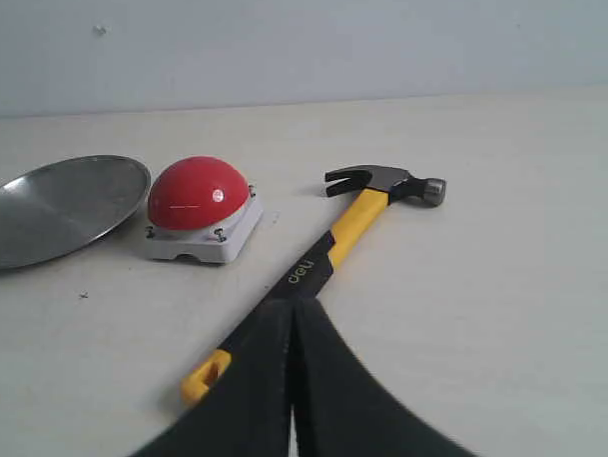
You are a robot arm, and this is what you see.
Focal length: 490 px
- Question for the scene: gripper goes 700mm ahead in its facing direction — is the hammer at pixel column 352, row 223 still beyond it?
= no
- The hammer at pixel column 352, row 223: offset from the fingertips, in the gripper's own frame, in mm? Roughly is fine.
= right 59; down 94; forward 281
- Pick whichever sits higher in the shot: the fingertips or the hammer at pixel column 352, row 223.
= the hammer at pixel column 352, row 223
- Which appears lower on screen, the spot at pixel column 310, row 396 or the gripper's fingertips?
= the spot at pixel column 310, row 396
